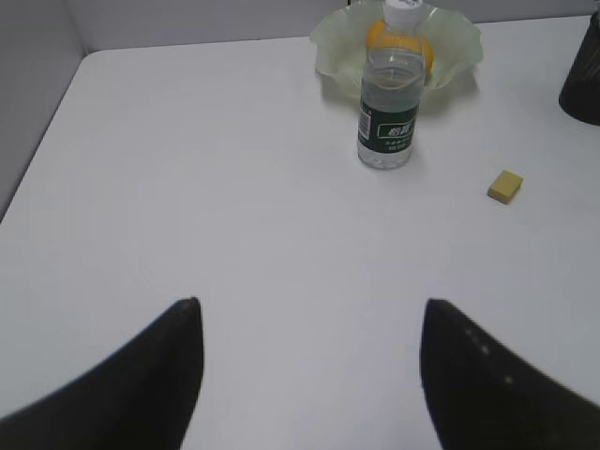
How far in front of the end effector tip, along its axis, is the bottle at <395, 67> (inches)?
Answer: 13.1 inches
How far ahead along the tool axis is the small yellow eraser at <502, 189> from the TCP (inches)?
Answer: 13.0 inches
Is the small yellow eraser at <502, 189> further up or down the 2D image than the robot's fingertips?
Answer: Up
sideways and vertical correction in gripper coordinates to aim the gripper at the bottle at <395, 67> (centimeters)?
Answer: Right 8.1 centimeters; up 4.1 centimeters
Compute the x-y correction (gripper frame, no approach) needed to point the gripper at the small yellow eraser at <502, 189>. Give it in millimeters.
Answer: Right 194 millimeters; down 73 millimeters
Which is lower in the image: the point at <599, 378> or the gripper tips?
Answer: The point at <599, 378>
